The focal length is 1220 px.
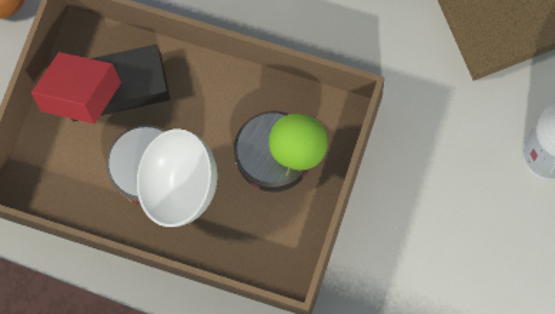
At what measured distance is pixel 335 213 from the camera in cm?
125.9

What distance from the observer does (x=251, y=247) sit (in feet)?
4.358

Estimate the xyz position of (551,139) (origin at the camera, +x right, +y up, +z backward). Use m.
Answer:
(0.272, 0.018, -1.206)

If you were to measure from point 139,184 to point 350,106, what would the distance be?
25.1 centimetres

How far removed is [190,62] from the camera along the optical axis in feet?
4.533

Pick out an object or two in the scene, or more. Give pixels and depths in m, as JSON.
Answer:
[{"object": "block", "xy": [76, 87], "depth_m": 1.286}, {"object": "bowl", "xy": [176, 179], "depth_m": 1.309}]

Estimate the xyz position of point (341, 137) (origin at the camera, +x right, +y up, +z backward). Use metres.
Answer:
(0.071, 0.021, -1.351)

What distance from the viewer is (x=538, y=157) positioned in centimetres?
126.8

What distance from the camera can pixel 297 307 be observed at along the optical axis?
1.240 metres

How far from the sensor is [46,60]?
1386mm

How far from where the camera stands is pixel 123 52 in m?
1.352

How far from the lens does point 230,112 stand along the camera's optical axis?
53.76 inches
